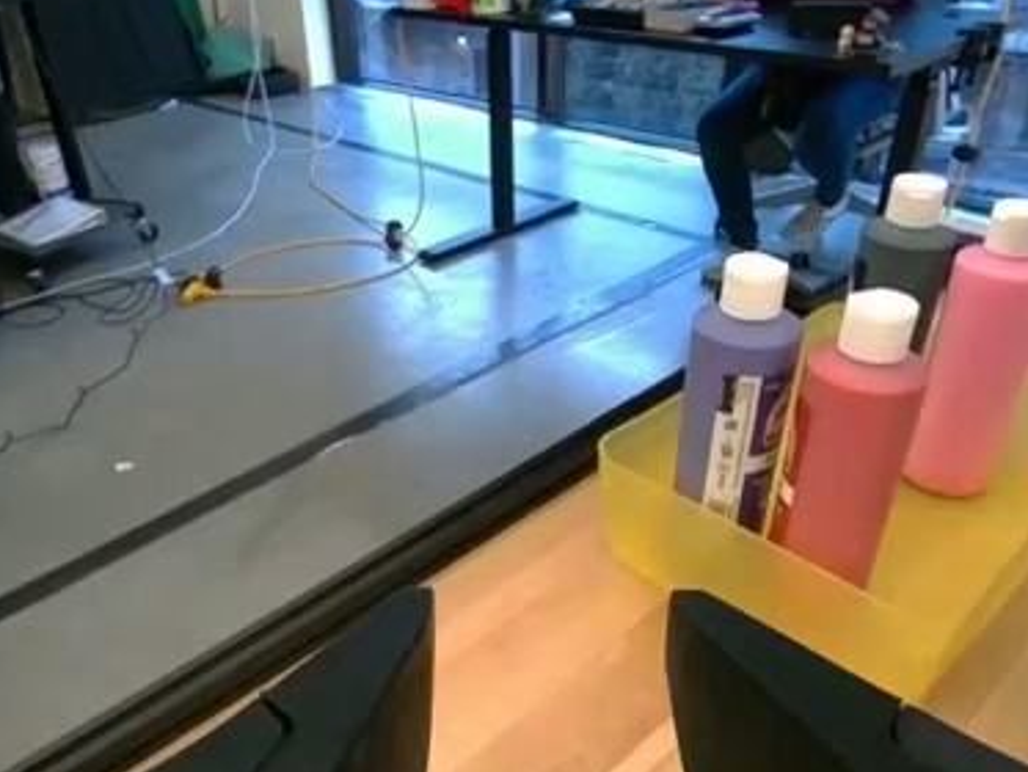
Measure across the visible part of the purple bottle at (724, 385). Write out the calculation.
Actual span ~ 4.5 cm
Opposite edges: (687, 378), (787, 398)
Apparent span = sqrt((787 - 687)**2 + (398 - 378)**2) = 102 px
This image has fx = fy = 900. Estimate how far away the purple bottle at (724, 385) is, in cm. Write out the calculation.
Distance from the camera = focal length * actual span / apparent span = 900 * 4.5 / 102 = 39.7 cm
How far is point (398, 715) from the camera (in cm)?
7.8
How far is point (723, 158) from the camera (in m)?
2.73
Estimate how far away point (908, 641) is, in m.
0.36
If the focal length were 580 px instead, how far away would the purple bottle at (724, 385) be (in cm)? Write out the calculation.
Distance from the camera = focal length * actual span / apparent span = 580 * 4.5 / 102 = 25.6 cm
